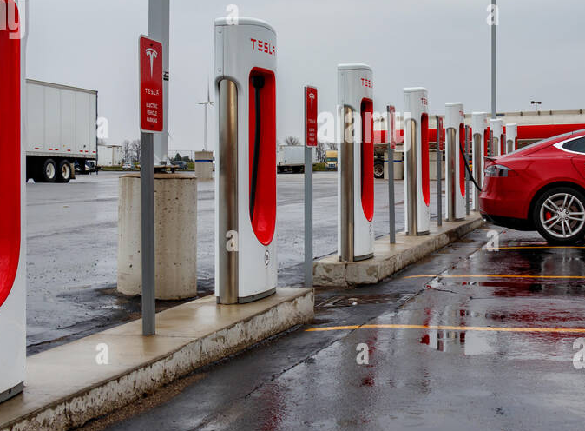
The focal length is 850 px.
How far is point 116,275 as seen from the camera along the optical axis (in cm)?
884

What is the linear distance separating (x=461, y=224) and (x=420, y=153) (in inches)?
103

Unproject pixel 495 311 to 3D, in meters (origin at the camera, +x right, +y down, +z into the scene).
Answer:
(1.70, 0.80, 7.06)

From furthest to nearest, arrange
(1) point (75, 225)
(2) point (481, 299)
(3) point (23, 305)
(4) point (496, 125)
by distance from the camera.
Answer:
(4) point (496, 125) > (1) point (75, 225) > (2) point (481, 299) > (3) point (23, 305)

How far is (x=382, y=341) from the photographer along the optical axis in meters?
6.08

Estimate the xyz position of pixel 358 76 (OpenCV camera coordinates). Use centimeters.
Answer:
(72, -150, 908)

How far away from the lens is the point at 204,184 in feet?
125

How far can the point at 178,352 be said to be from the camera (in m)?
5.20

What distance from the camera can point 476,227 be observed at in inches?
608

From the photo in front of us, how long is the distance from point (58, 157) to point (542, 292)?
31.5 m

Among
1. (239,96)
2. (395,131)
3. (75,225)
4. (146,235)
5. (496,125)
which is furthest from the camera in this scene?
(496,125)

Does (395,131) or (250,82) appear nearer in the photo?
(250,82)

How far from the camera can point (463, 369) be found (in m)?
5.18

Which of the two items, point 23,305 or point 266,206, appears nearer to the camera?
point 23,305

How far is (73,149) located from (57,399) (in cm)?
3467

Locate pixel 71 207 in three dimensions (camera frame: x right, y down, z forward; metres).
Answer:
(-5.11, -0.21, 20.28)

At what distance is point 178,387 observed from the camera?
16.5 ft

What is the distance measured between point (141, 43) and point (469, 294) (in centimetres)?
420

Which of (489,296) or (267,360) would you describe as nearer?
(267,360)

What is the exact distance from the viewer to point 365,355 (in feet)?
18.6

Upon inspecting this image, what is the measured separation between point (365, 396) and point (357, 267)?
4.19 m

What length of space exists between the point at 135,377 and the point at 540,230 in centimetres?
775

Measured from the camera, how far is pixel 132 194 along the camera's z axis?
741cm
